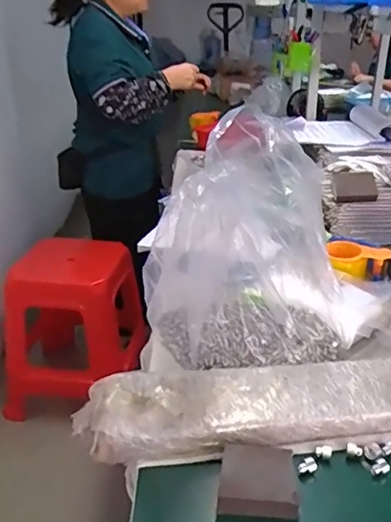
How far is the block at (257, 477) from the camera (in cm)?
53.9
